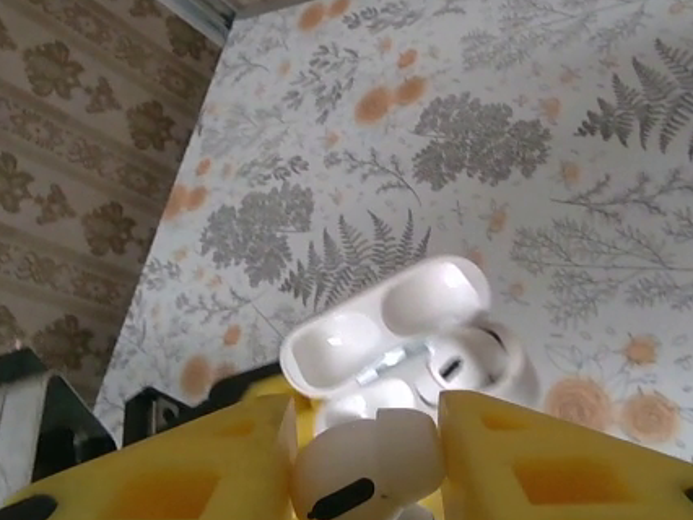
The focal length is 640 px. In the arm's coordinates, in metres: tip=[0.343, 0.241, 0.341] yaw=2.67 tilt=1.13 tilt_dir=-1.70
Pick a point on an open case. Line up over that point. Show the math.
Open case: pixel (387, 337)
Going straight down, the gripper lands at: (367, 421)
Error right in the picture ~ -0.034 m (measured in the arm's xy plane; from this camera angle, the point appears right of the landing spot)
Error up in the picture ~ 0.036 m
Picture right, in the arm's axes = (cos(yaw), sin(yaw)) = (cos(2.67), sin(2.67)) = (-0.891, 0.454)
Picture up, in the arm's axes = (-sin(yaw), cos(yaw)) = (-0.454, -0.891)
Move = error right * picture right + error up * picture up = -0.034 * (-0.891, 0.454) + 0.036 * (-0.454, -0.891) = (0.014, -0.048) m
Target = tip + move = (0.343, 0.241) + (0.014, -0.048) = (0.357, 0.193) m
Length of the move = sqrt(0.014**2 + (-0.048)**2) = 0.050 m
Already lined up (within 0.02 m)? 0.050 >= 0.02, so no
